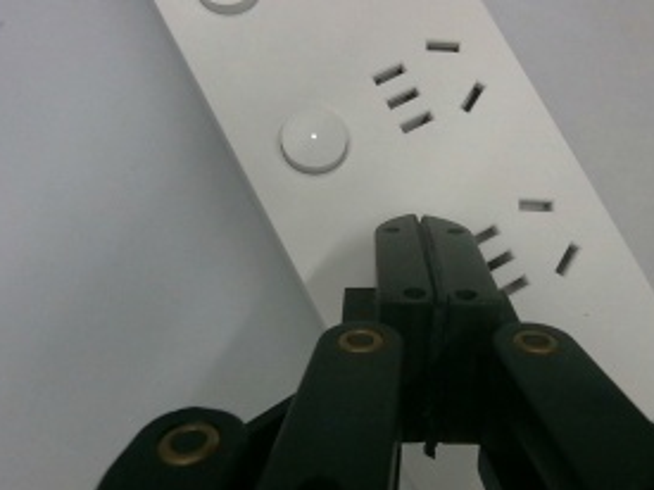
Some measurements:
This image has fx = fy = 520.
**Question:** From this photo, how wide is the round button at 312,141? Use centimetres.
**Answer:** 1.5 centimeters

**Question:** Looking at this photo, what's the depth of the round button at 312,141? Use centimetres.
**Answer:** 11.1 centimeters

